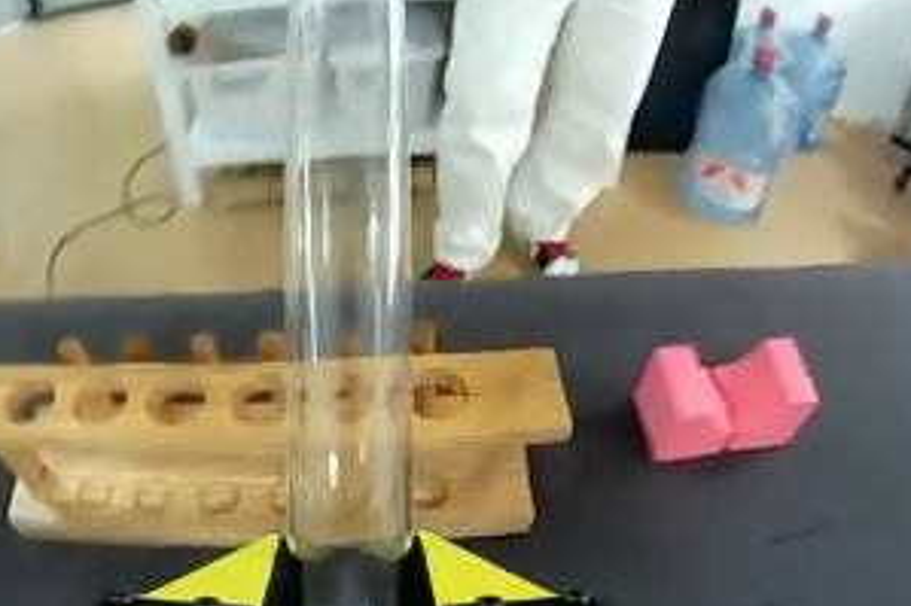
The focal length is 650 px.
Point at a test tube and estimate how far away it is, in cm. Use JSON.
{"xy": [351, 284], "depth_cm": 11.0}
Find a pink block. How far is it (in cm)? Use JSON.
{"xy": [684, 412], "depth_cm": 26.4}
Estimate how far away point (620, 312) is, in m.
0.354
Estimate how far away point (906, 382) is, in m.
0.304
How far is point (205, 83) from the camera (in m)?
1.443
